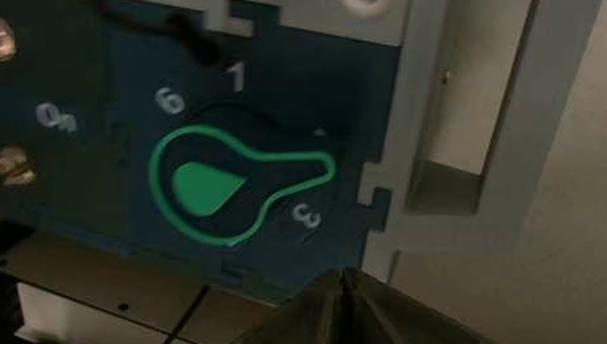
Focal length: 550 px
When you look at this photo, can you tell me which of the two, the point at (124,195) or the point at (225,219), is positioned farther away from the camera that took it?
point at (124,195)
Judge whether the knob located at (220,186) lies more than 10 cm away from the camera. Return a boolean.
True
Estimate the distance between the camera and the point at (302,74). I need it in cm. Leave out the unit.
17.1
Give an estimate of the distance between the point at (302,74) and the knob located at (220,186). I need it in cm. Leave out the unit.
4.3
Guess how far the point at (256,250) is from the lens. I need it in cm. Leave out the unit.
20.7
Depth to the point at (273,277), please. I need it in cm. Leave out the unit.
21.1
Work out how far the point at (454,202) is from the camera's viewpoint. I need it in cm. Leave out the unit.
17.7
